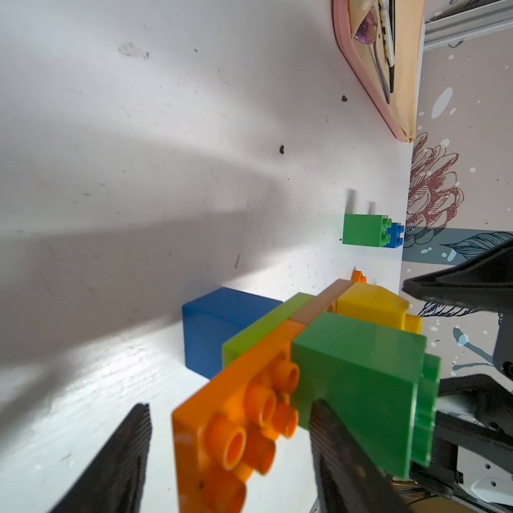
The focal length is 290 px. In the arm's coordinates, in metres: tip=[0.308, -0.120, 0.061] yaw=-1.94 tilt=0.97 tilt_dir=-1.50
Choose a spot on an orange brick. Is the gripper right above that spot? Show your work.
Orange brick: at (232, 426)
Where the gripper would land: (228, 413)
Offset right in the image ≈ -0.015 m
Offset up in the image ≈ 0.010 m, ignoring height (the point only appears below the landing spot because of the viewpoint)
Image right, in the arm's axes = (cos(yaw), sin(yaw)) = (cos(-1.94), sin(-1.94)) = (-0.361, -0.933)
Image up, in the arm's axes = (-sin(yaw), cos(yaw)) = (0.933, -0.361)
Move = offset right × image right + offset up × image up = -0.015 × (-0.361, -0.933) + 0.010 × (0.933, -0.361) = (0.015, 0.010) m
Goal = tip + move = (0.308, -0.120) + (0.015, 0.010) = (0.323, -0.110) m
Length of the move = √(0.015² + 0.010²) = 0.018 m
Lined up (within 0.02 m)? 0.018 < 0.02, so yes
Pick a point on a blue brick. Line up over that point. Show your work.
Blue brick: at (218, 328)
Where the gripper would land: (228, 413)
Offset right in the image ≈ 0.027 m, ignoring height (the point only appears left of the landing spot because of the viewpoint)
Offset up in the image ≈ 0.014 m
Image right, in the arm's axes = (cos(yaw), sin(yaw)) = (cos(-1.94), sin(-1.94)) = (-0.361, -0.933)
Image up, in the arm's axes = (-sin(yaw), cos(yaw)) = (0.933, -0.361)
Move = offset right × image right + offset up × image up = 0.027 × (-0.361, -0.933) + 0.014 × (0.933, -0.361) = (0.003, -0.030) m
Goal = tip + move = (0.308, -0.120) + (0.003, -0.030) = (0.311, -0.150) m
Length of the move = √(0.003² + (-0.030)²) = 0.030 m
Lined up already (within 0.02 m)? 0.030 ≥ 0.02, so no
